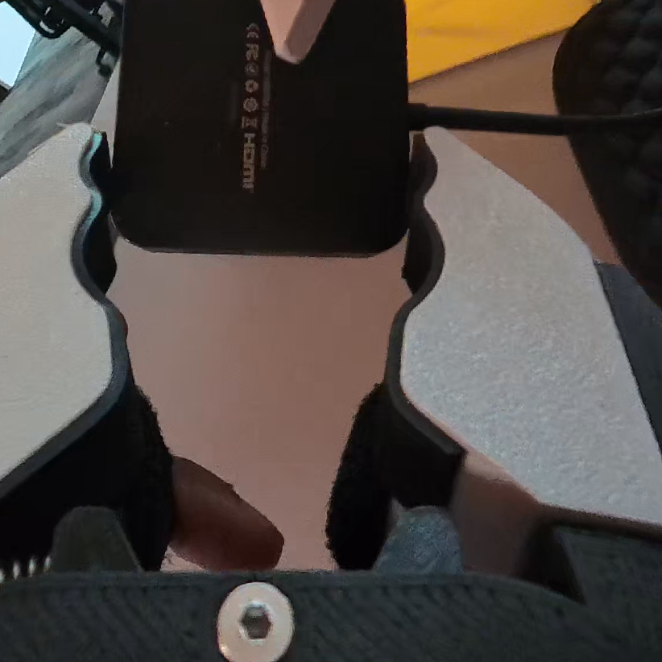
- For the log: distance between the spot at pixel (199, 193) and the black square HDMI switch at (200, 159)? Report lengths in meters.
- 0.007 meters
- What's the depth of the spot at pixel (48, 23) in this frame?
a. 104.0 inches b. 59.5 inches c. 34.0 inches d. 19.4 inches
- a
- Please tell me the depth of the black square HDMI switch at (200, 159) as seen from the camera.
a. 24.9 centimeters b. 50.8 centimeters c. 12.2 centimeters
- c
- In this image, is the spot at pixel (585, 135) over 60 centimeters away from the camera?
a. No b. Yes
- a
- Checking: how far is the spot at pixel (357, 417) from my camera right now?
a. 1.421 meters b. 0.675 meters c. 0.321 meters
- c
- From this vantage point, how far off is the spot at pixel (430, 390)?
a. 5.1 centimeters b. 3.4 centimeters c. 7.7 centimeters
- c
